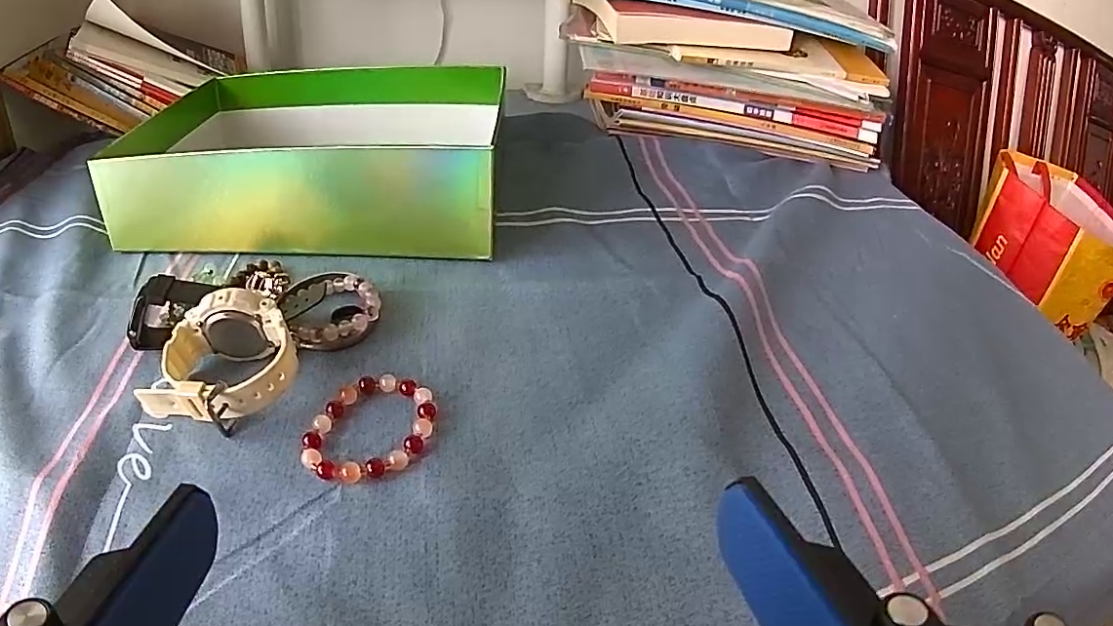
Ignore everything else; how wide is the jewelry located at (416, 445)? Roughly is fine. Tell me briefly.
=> Approximately 0.06 m.
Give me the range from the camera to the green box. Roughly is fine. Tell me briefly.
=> I'd estimate 0.33 m.
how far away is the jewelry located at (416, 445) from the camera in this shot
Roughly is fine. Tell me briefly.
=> It's about 0.24 m away.
